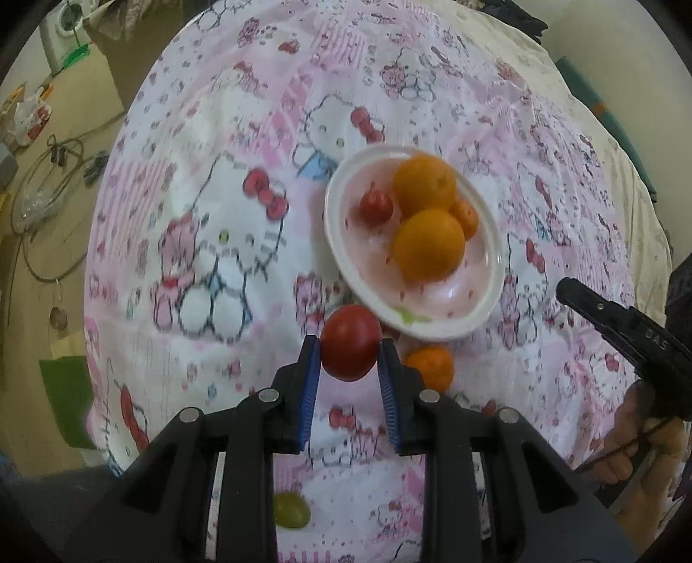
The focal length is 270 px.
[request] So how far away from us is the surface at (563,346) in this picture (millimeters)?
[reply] 282 mm
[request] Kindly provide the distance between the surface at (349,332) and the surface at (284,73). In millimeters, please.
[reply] 296 mm
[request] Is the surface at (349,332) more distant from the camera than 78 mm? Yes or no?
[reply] Yes
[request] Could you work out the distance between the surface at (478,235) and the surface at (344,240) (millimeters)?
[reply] 158 mm
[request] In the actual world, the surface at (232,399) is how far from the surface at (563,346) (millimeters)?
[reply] 410 mm
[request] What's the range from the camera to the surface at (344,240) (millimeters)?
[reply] 214 mm
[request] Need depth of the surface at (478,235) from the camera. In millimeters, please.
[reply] 269 mm
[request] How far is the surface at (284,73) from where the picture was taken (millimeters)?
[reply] 237 mm
